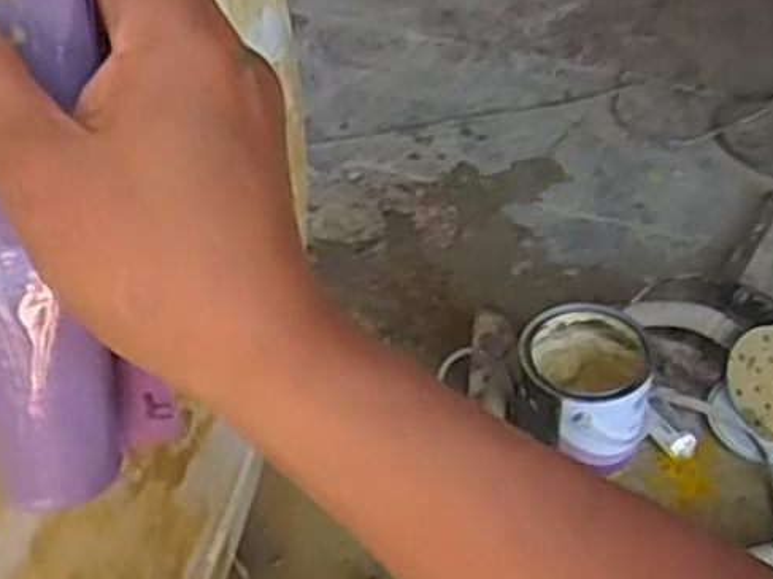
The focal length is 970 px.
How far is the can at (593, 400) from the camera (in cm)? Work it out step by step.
Edges: (593, 303), (593, 470)
True span ≈ 19.0 cm
Apparent span = 470 - 303 = 167 px
Depth = focal length × true span / apparent span = 970 × 19.0 / 167 = 110.4 cm
